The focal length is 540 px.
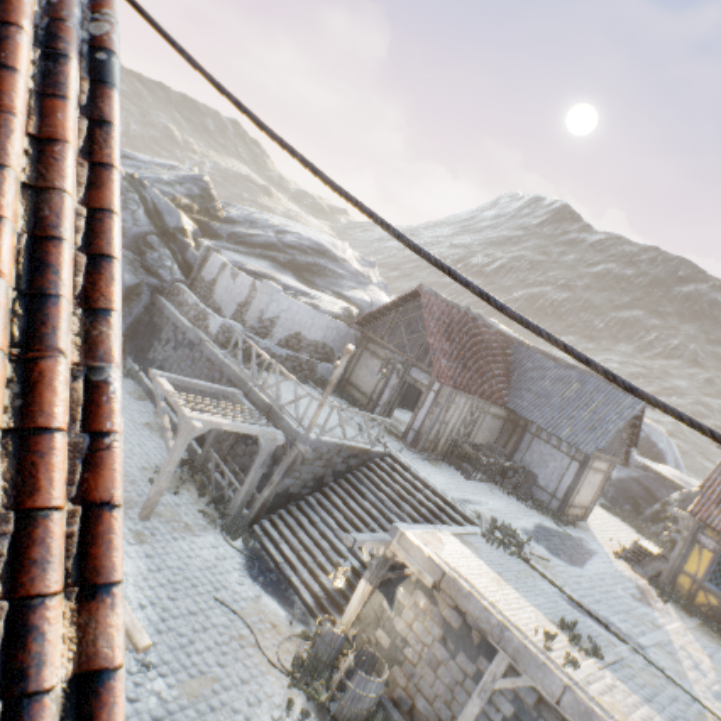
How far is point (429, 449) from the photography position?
2199 centimetres

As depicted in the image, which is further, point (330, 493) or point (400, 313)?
point (400, 313)

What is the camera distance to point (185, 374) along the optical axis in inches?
894

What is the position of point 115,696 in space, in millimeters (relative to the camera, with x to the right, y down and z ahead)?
(-657, 906, 1622)

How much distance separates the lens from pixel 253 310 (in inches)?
906

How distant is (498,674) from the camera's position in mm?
11166

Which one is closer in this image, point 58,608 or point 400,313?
point 58,608

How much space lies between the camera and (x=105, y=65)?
2.36 m

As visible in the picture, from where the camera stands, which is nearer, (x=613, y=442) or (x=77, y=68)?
(x=77, y=68)

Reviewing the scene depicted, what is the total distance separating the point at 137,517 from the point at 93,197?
14789 mm

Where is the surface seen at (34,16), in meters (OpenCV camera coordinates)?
(-1.30, -1.39, 2.18)

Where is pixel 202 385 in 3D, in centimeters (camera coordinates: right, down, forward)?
(-493, 69, 1776)

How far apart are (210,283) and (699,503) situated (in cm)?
2236

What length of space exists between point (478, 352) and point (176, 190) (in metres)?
21.7

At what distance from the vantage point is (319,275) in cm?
3777

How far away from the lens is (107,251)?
2.06 meters

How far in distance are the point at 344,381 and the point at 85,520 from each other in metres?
23.5

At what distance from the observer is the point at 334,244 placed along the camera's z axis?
4196 centimetres

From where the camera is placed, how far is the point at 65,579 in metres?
1.66

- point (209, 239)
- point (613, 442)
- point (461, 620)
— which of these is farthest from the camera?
point (209, 239)

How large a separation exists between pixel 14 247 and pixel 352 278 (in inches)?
1493

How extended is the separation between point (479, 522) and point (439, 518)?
4.09 ft

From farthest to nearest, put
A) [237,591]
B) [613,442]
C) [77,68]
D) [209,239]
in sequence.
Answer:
[209,239]
[613,442]
[237,591]
[77,68]
